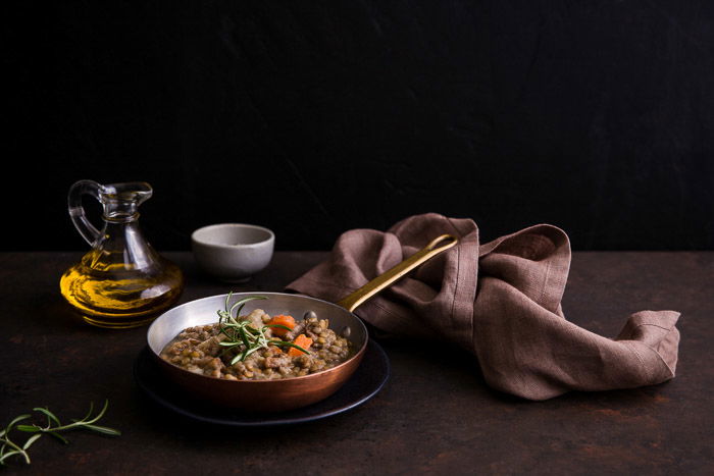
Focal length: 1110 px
Query: Tell me the distance from the camera to the dark ceramic plate.
[A] 80.0 cm
[B] 54.7 cm
Result: A
Query: Tell me the distance from the camera to the rosemary sprig in pan at pixel x=246, y=331.
[A] 51.6 cm
[B] 86.0 cm
[C] 143.2 cm
Result: B
Query: Tell me the distance from the camera to the white ceramic bowl.
[A] 472.2 cm
[B] 177.2 cm
[C] 108.5 cm
[D] 289.2 cm
Result: C
